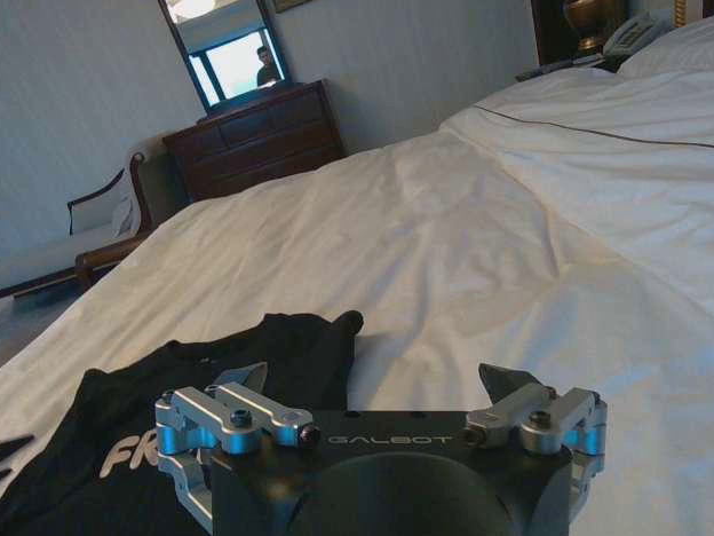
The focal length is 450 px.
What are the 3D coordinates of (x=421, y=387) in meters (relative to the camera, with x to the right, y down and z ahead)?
(0.069, 0.128, 0.480)

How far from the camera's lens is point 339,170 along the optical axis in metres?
1.462

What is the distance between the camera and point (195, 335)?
728mm

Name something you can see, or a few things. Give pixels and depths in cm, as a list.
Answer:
- fabric (381, 386): 50.0 cm

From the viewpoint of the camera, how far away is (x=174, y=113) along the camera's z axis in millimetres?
3425

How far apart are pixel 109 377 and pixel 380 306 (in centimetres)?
41.5

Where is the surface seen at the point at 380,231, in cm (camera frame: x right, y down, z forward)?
(4.5, -7.0, 86.9)

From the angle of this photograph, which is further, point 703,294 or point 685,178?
point 685,178

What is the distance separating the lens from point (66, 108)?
3.397 meters

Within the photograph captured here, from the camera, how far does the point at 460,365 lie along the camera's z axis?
1.591 feet

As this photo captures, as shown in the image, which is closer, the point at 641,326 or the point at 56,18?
the point at 641,326

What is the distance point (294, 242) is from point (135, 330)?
361 millimetres

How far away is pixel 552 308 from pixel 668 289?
120 mm

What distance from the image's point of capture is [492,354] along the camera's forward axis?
471mm

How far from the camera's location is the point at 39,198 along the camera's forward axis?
3681mm

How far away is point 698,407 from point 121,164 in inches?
156.92

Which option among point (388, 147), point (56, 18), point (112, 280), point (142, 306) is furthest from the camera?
point (56, 18)

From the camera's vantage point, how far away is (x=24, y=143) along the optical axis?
3.499m
